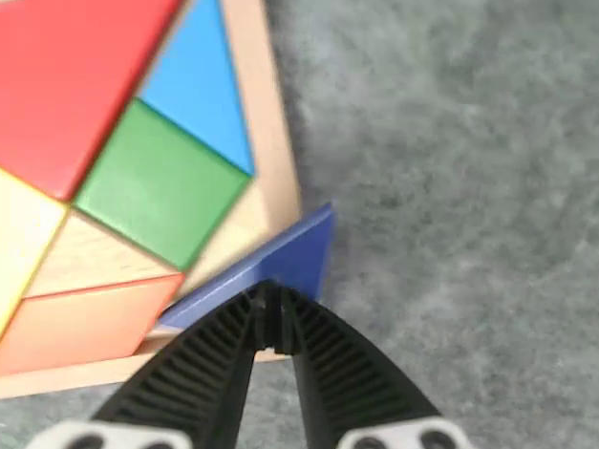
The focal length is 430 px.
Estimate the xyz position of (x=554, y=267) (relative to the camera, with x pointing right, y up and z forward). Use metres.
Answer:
(0.080, -0.013, 0.137)

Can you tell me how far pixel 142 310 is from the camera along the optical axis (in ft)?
0.45

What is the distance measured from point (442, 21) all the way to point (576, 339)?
113 mm

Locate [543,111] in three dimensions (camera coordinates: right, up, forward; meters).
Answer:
(0.066, 0.031, 0.119)

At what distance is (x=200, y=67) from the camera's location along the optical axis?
113 millimetres

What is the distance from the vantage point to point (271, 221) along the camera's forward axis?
131 mm

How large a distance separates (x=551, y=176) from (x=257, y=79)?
0.289 feet

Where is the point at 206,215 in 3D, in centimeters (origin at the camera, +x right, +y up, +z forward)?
(-2.7, 0.3, 12.7)

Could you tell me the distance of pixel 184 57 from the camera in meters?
0.11

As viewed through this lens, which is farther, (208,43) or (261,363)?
(261,363)

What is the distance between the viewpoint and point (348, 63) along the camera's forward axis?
0.12 meters

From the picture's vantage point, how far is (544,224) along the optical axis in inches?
5.19

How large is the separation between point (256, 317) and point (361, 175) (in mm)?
51

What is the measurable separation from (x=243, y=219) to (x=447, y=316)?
75 millimetres

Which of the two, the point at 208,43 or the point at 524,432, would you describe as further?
the point at 524,432

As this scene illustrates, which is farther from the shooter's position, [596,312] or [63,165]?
[596,312]

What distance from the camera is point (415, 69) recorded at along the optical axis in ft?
0.38

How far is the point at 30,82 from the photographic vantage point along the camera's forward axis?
4.40 inches

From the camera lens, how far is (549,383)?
0.507ft

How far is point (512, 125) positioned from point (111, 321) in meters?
0.13
